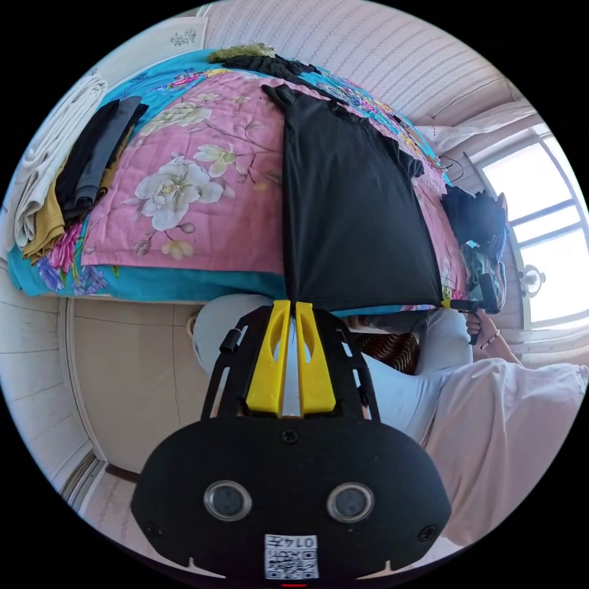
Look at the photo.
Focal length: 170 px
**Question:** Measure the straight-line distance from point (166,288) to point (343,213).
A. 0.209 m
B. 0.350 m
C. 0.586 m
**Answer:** B

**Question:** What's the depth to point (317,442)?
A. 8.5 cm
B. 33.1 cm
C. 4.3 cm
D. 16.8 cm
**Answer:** C

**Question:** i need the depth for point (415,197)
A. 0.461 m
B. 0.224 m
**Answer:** A

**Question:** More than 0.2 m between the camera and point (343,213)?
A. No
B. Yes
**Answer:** B

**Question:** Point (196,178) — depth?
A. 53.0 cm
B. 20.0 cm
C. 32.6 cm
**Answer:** B

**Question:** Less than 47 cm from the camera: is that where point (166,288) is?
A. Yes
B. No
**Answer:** A

